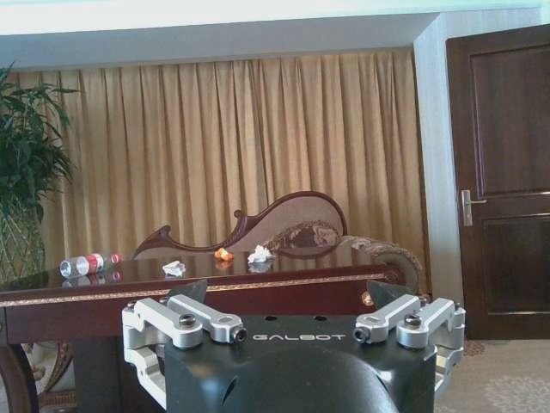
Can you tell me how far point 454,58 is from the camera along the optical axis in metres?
2.243

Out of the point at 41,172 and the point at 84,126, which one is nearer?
the point at 41,172

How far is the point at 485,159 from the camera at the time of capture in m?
2.209

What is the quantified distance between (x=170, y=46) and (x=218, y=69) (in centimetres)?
56.3

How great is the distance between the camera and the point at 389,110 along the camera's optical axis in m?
3.206

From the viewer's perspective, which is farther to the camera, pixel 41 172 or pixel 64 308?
pixel 41 172

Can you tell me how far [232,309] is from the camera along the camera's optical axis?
37.87 inches

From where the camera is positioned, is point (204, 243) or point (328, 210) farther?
point (204, 243)

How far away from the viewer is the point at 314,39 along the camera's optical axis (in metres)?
2.698

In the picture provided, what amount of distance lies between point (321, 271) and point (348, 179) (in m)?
2.321

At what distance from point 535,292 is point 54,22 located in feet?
11.962

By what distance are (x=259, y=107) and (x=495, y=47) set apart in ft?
6.071

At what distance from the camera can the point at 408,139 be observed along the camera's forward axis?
3206 millimetres

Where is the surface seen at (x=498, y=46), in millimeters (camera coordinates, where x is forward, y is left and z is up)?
(2194, -1493, 1057)

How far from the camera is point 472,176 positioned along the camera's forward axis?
87.61 inches

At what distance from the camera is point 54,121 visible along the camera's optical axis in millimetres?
3035

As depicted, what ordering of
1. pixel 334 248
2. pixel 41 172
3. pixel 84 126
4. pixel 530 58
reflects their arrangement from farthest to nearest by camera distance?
pixel 84 126, pixel 41 172, pixel 530 58, pixel 334 248

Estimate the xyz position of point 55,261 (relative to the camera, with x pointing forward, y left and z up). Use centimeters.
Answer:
(300.0, 193.9, -47.7)

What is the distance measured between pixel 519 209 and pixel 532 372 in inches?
38.21

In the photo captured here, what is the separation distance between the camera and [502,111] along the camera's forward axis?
2190 mm

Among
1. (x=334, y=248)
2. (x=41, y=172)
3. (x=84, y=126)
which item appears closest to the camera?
(x=334, y=248)

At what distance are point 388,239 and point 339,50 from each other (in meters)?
1.813

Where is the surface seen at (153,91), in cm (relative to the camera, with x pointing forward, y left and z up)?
(309.3, 108.6, 107.3)
